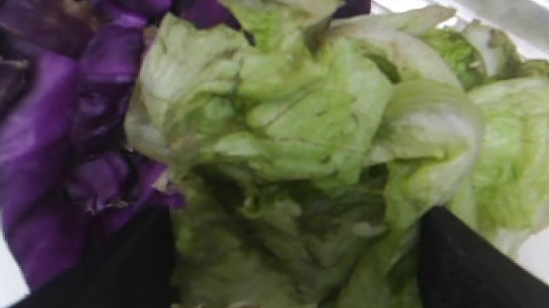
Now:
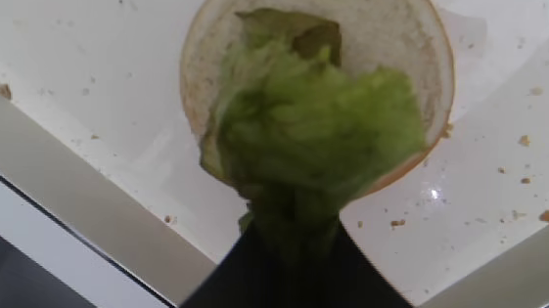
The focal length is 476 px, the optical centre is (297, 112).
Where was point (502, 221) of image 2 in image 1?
out of view
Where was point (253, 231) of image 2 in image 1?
on the gripper
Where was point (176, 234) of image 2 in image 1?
out of view
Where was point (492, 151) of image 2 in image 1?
out of view
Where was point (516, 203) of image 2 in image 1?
out of view
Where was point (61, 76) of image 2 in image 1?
out of view
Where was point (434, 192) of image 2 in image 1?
out of view
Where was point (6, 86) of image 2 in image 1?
out of view
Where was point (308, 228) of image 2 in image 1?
on the gripper
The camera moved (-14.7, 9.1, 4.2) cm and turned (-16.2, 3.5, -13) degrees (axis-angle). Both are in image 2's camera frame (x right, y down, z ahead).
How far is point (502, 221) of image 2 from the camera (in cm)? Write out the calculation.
Match in image 1: out of view, so can't triangulate
Depth ≈ 18.8 cm
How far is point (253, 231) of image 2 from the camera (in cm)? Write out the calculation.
Match in image 1: it moves with the camera, so can't triangulate
Depth ≈ 10.2 cm
